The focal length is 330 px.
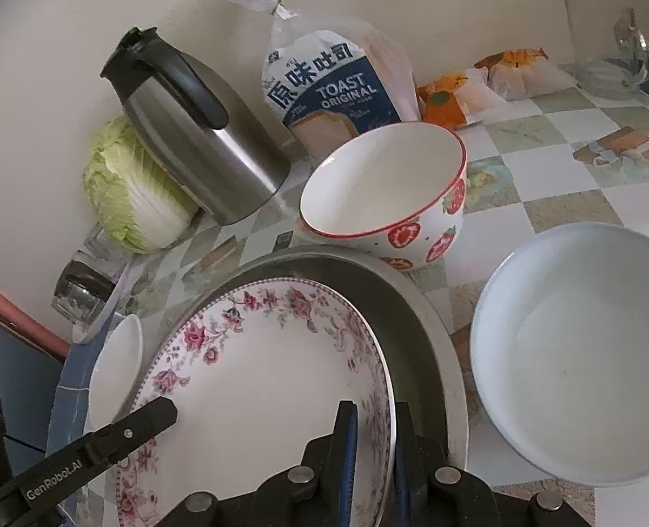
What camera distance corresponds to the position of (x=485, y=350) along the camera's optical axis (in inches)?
4.64

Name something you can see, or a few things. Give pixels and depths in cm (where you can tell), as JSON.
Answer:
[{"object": "glass jar", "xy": [606, 45]}, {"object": "strawberry-patterned bowl", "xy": [390, 197], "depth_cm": 25.1}, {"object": "wide steel basin", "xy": [428, 332], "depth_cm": 12.8}, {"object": "white squarish bowl", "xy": [117, 369], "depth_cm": 29.8}, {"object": "floral-rimmed plate", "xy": [255, 375], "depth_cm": 17.6}, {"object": "pale round bowl", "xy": [595, 353], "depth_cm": 11.4}]

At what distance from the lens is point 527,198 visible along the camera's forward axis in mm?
210

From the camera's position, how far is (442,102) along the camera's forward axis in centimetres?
28.8

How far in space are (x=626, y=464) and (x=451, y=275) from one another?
0.156 metres

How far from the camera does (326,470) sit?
0.075 meters

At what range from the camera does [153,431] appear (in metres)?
0.157

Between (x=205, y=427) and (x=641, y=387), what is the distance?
0.236m

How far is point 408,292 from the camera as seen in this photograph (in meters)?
0.147

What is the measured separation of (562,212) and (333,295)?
0.567ft

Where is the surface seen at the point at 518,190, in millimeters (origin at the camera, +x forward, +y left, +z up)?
(218, -144, 62)

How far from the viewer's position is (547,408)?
11.6cm

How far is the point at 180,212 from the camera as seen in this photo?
1.470 ft

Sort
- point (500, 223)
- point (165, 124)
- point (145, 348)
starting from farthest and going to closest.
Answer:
1. point (145, 348)
2. point (165, 124)
3. point (500, 223)

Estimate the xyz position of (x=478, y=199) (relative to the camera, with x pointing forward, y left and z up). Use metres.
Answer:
(0.232, -0.115, 0.053)

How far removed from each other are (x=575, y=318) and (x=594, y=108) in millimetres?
269

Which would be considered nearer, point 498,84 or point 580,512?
point 580,512
